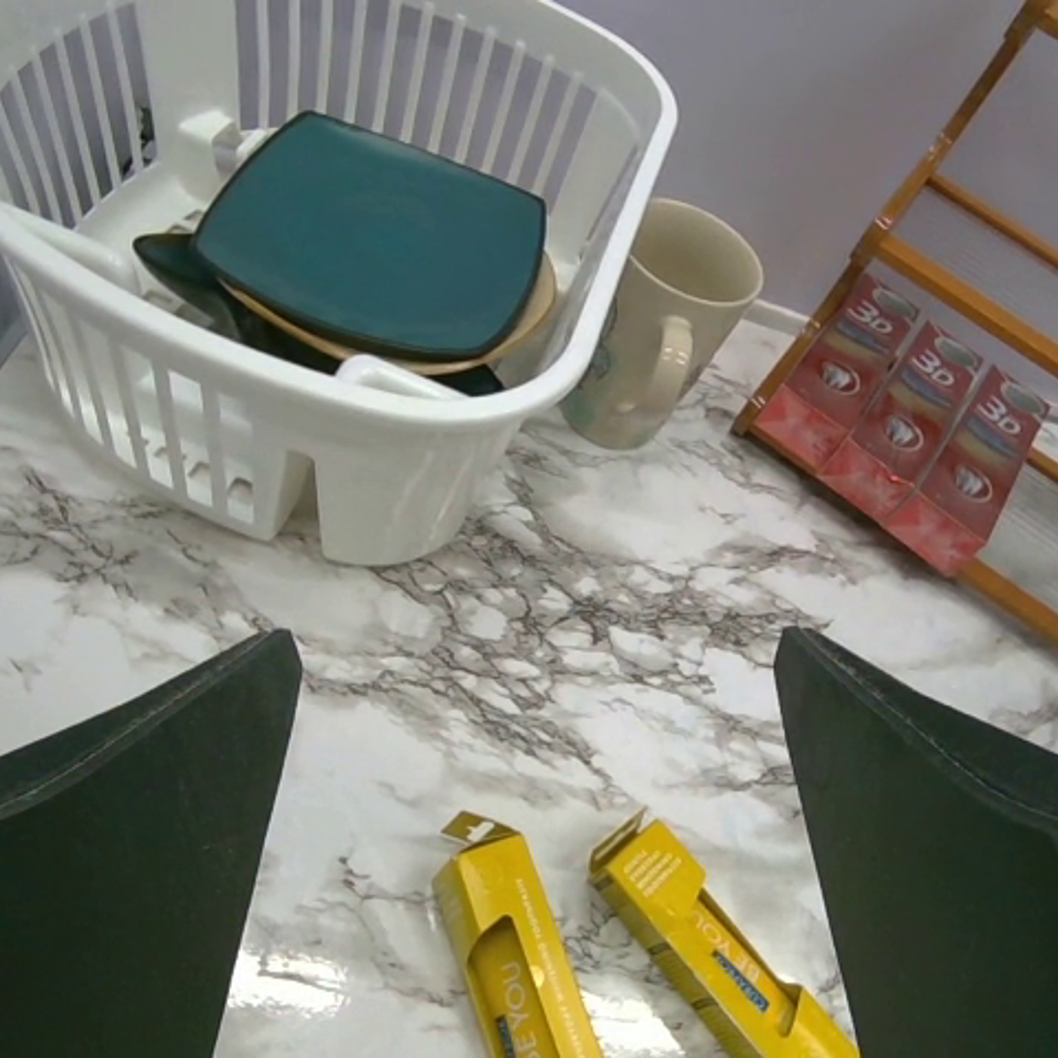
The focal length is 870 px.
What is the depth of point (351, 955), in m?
0.366
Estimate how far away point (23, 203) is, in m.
0.453
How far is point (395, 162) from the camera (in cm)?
55.3
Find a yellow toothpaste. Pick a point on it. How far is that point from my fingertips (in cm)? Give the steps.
Where the fingertips would meet: pixel (533, 648), depth ≈ 14.9 cm
Yellow toothpaste: pixel (644, 871), depth ≈ 39.0 cm
Ahead = object depth − fingertip depth = 39.0 − 14.9 = 24.1 cm
Right of the fingertips ≈ 4.0 cm
Down from the fingertips ≈ 13.2 cm
Distance = √(ahead² + right² + down²) = √(24.1² + 4.0² + 13.2²) = 27.8 cm
